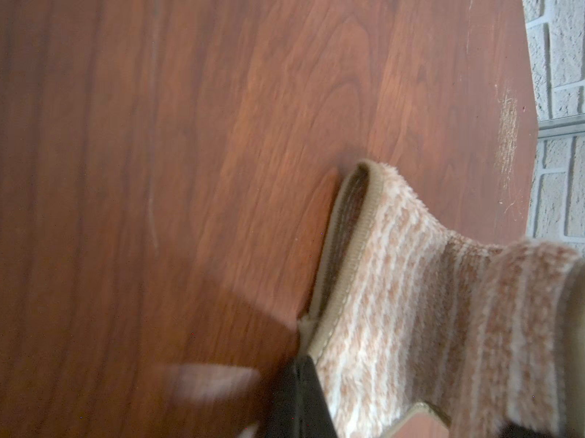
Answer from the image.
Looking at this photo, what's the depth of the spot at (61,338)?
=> 5.4 cm
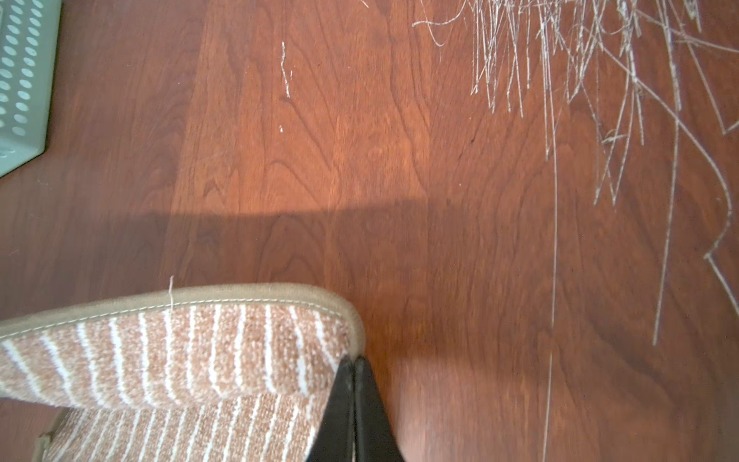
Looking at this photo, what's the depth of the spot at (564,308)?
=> 12.7 cm
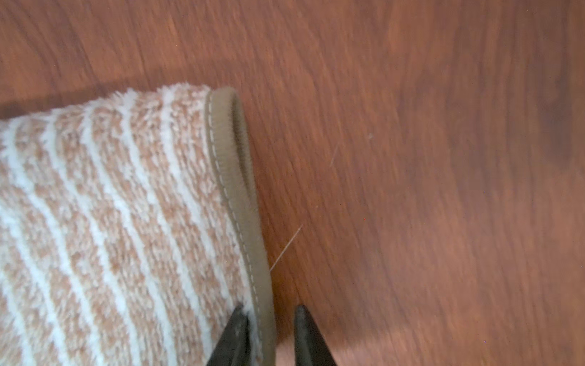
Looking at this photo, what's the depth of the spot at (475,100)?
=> 10.3 cm
